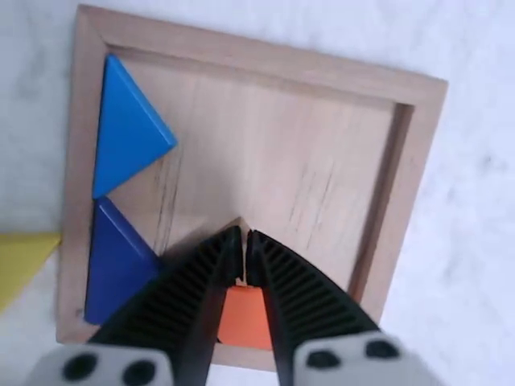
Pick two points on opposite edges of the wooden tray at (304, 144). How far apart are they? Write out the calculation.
Real size ≈ 12.4 cm
Edge pixels: (66, 173), (413, 201)
Apparent size = sqrt((413 - 66)^2 + (201 - 173)^2) = 348 px
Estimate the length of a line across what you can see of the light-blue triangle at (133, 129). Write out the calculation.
Real size ≈ 2.3 cm
Edge pixels: (99, 126), (171, 133)
Apparent size = sqrt((171 - 99)^2 + (133 - 126)^2) = 72 px
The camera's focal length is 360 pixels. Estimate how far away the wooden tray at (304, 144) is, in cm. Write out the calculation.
Depth = focal length * real size / apparent size = 360 * 12.4 / 348 = 12.8 cm
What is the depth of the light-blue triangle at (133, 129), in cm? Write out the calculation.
Depth = focal length * real size / apparent size = 360 * 2.3 / 72 = 11.5 cm
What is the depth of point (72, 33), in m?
0.122
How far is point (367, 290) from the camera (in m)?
0.142
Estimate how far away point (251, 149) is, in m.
0.132
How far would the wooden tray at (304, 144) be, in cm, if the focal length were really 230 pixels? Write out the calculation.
Depth = focal length * real size / apparent size = 230 * 12.4 / 348 = 8.2 cm
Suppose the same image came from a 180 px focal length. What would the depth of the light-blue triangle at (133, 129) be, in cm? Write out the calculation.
Depth = focal length * real size / apparent size = 180 * 2.3 / 72 = 5.7 cm
